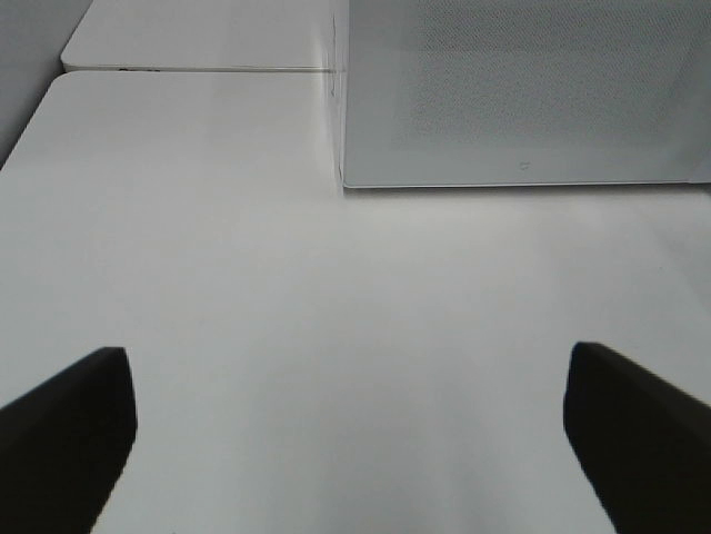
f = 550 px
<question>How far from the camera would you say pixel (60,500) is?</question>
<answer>9.2 centimetres.</answer>
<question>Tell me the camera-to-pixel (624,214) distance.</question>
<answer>50.0 centimetres.</answer>
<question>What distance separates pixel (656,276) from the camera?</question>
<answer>45.0 centimetres.</answer>
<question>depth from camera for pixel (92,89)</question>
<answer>63.9 centimetres.</answer>
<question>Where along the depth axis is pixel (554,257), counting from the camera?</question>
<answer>46.4 centimetres.</answer>
